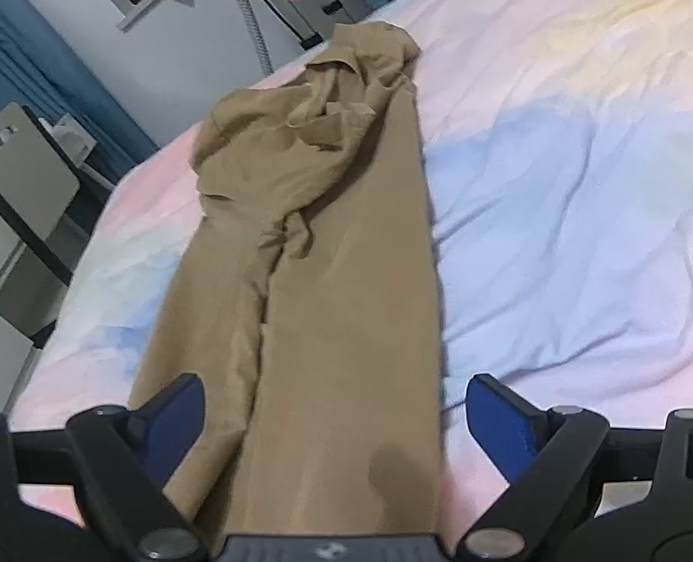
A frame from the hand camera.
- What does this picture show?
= A pair of crumpled tan trousers lies on a pastel-coloured bed sheet, with a black gripper with blue pads in the foreground.
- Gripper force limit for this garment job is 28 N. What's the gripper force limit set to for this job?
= The gripper force limit is 28 N.
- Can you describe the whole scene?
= A brown garment that looks like trousers is laid out on a bed with a pink, blue and yellow sheet, its top end bunched up. A black two-fingered gripper with blue pads is open at the bottom of the view. Behind the bed there's a pale wall, a blue curtain on the left and some grey and white furniture or equipment.
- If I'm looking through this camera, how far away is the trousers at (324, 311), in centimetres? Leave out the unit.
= 31.6
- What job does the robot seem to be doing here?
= It looks like it's handling the trousers on the bed, probably to straighten or fold them.
